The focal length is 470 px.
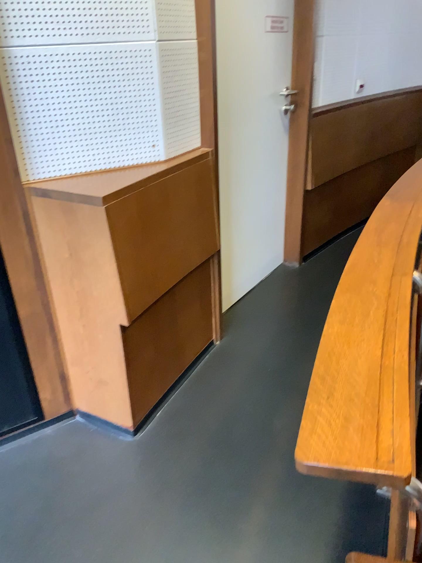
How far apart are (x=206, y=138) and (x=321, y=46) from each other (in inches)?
48.9

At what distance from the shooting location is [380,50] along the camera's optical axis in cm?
308

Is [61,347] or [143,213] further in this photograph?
[61,347]

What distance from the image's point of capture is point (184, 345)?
6.35 feet

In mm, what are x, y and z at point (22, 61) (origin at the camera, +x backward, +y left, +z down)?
(-1287, 518, -588)

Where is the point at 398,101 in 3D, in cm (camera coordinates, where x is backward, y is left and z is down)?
(-328, -132, -122)

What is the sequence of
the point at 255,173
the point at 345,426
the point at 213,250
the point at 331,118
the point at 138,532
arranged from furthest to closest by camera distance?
1. the point at 331,118
2. the point at 255,173
3. the point at 213,250
4. the point at 138,532
5. the point at 345,426

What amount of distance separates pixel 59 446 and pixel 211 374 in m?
0.65

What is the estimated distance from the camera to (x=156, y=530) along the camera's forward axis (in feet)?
4.39

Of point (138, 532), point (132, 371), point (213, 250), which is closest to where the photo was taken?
point (138, 532)

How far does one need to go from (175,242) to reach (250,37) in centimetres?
104

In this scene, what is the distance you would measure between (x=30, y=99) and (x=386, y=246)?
3.48ft

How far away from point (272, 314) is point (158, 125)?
117 centimetres

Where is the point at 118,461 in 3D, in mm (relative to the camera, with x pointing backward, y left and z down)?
(-1569, 307, 625)

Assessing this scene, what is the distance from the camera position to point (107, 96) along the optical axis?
144cm

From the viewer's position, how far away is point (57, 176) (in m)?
1.46

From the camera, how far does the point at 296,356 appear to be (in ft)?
6.78

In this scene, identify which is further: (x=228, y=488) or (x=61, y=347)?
(x=61, y=347)

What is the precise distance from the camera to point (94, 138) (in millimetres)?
1471

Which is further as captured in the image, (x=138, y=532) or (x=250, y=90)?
(x=250, y=90)

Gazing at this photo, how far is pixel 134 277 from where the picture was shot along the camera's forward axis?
1460mm

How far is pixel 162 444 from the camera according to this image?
1.63 meters

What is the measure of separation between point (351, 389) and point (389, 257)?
497mm
